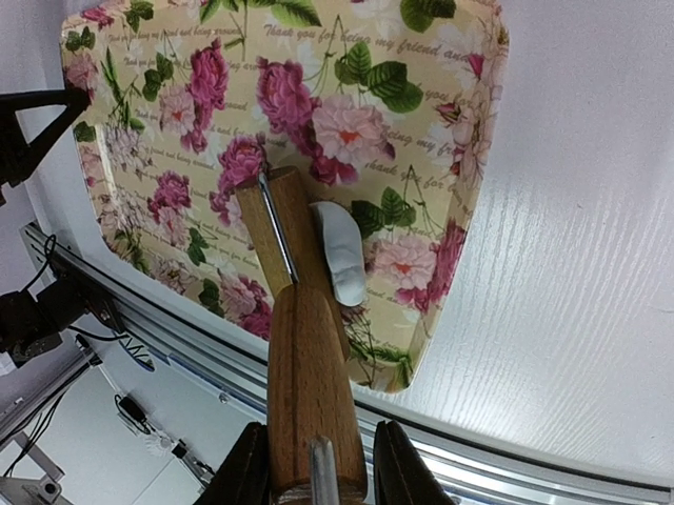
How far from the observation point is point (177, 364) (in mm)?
361

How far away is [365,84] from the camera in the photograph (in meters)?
0.132

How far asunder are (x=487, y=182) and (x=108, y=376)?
0.859 metres

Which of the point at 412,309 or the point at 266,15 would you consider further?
the point at 412,309

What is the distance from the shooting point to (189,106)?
0.179m

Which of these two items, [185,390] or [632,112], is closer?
[632,112]

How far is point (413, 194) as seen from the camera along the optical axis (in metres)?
0.147

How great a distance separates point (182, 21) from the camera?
0.152 meters

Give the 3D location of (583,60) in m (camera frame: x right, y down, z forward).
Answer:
(0.085, -0.065, 0.089)

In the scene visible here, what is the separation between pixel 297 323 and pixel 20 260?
65.4cm

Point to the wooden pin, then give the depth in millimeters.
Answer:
[304,347], 116 millimeters

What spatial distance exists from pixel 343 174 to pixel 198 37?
0.104m

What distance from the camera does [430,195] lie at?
0.472 feet

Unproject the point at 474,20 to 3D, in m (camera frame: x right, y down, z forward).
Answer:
(0.050, -0.080, 0.101)

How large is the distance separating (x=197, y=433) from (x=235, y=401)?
0.277 metres

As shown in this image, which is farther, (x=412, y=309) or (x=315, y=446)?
(x=412, y=309)

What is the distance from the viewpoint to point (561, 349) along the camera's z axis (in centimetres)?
14.9

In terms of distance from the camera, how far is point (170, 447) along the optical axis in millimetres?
686
